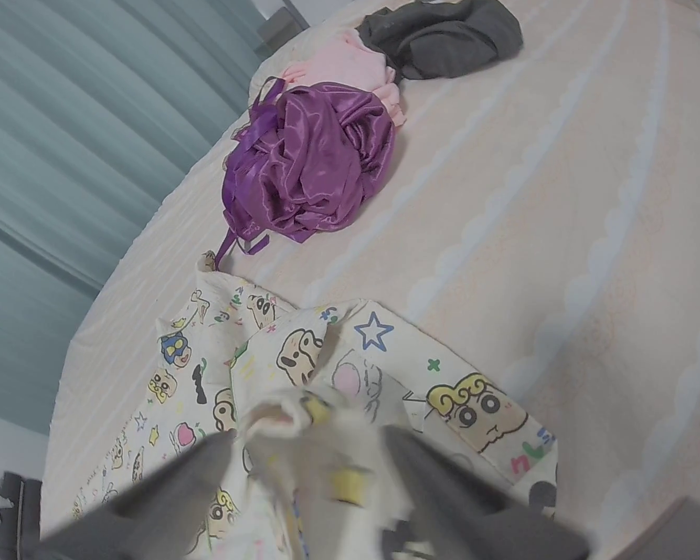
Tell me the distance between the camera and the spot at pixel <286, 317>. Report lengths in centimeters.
20.5
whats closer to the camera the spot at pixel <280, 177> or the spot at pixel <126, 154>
spot at pixel <280, 177>
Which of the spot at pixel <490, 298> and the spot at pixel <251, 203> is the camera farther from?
spot at pixel <251, 203>
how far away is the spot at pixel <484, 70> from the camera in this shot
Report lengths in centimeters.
27.7
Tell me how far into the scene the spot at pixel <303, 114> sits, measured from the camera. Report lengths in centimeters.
24.0
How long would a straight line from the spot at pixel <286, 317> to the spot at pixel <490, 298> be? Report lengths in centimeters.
14.3
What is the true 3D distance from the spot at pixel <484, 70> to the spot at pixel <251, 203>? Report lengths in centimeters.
32.6
